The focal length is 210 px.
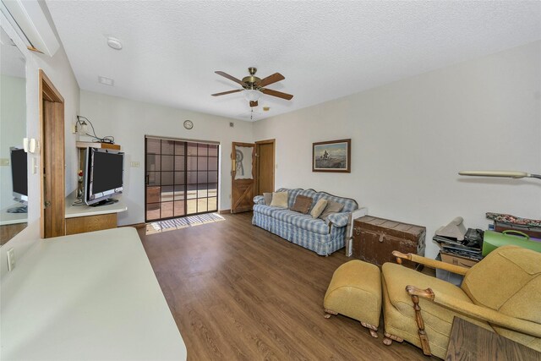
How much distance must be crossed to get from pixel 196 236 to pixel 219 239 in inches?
19.0

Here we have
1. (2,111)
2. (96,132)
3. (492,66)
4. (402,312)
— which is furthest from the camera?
(96,132)

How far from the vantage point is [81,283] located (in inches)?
36.7

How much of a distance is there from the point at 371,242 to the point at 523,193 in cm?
162

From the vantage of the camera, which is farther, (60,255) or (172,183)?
(172,183)

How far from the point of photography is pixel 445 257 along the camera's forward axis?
223 centimetres

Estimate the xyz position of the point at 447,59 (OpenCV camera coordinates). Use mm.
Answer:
(2092, -1428, 2447)

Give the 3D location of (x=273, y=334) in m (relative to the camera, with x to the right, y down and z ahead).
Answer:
(0.02, 1.27, 1.71)

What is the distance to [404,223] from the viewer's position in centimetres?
301

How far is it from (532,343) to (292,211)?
308 cm

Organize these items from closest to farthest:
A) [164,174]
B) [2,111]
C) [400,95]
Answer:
[2,111]
[400,95]
[164,174]

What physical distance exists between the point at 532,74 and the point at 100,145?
519cm

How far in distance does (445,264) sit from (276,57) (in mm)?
2696

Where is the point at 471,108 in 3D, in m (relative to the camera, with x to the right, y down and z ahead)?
(2.37, -0.85, 2.45)

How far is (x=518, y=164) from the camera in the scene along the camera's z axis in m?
2.19

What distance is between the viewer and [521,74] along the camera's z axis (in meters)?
2.15

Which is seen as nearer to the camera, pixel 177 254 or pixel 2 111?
pixel 2 111

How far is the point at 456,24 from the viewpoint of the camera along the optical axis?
185 centimetres

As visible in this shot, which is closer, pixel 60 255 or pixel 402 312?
pixel 60 255

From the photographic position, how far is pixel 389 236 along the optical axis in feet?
9.12

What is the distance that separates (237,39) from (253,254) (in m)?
2.79

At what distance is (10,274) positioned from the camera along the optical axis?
3.14 ft

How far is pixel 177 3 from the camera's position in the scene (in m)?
1.68
